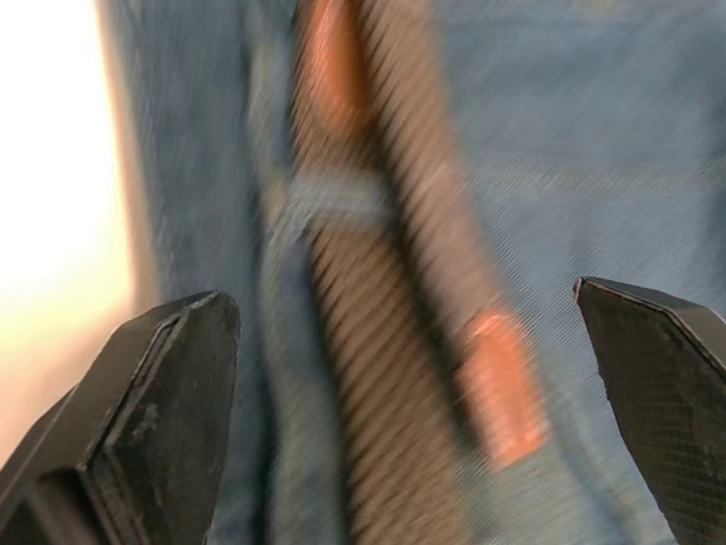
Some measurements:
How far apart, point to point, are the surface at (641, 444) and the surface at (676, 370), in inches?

around 0.7 inches

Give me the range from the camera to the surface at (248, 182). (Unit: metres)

around 0.119 metres

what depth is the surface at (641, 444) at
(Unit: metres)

around 0.081 metres

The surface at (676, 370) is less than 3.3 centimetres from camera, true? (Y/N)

N

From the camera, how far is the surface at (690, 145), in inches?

around 8.0 inches

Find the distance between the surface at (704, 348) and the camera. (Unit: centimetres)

around 6.5 centimetres

